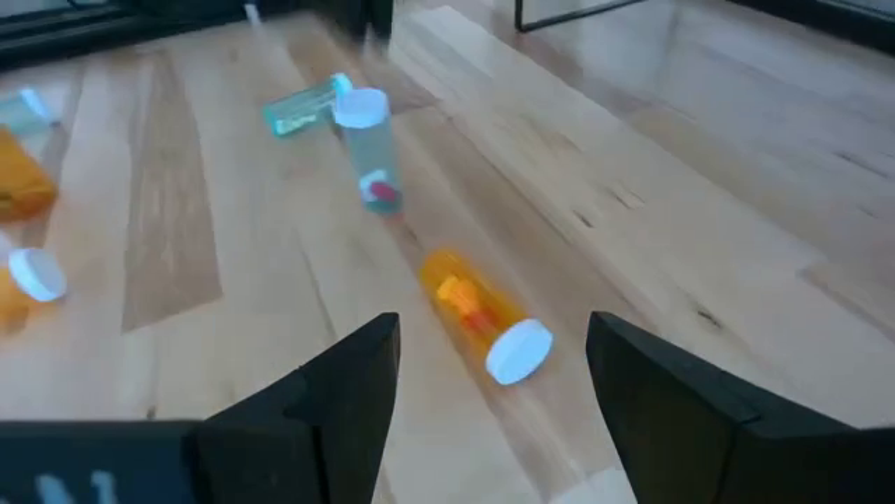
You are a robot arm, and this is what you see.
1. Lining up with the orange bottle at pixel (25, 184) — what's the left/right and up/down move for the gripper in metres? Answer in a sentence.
The move is 0.271 m to the left and 0.001 m up.
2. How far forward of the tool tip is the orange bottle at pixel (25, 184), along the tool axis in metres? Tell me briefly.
About 0.172 m.
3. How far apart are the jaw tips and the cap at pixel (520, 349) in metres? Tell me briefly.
Around 0.061 m to the cap at pixel (520, 349).
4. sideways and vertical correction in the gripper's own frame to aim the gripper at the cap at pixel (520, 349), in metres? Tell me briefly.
Shift 0.014 m to the right and 0.035 m down.
